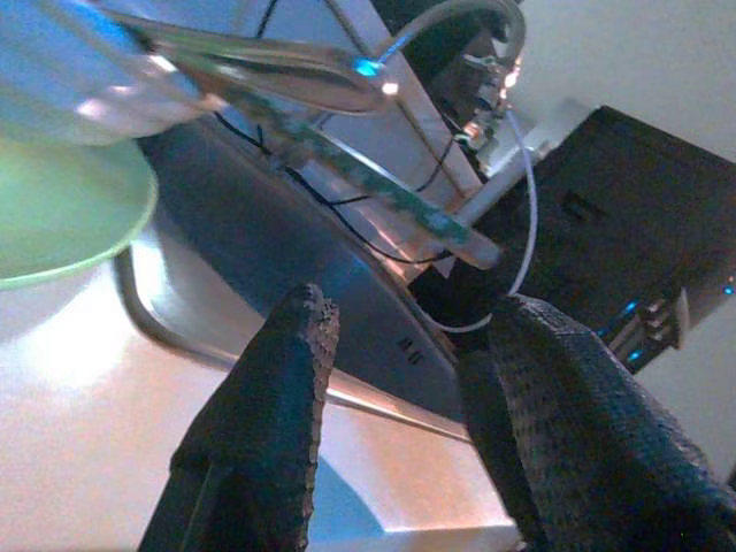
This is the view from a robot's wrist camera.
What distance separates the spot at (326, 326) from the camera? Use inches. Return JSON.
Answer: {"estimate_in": 3.6}
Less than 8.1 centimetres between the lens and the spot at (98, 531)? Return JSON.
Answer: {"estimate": false}
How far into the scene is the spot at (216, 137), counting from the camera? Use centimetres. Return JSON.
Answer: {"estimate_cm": 46.9}
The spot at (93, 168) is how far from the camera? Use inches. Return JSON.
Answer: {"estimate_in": 7.1}
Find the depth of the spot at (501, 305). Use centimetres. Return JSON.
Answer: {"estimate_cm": 9.7}
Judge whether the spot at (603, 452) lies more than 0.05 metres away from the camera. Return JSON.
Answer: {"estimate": true}
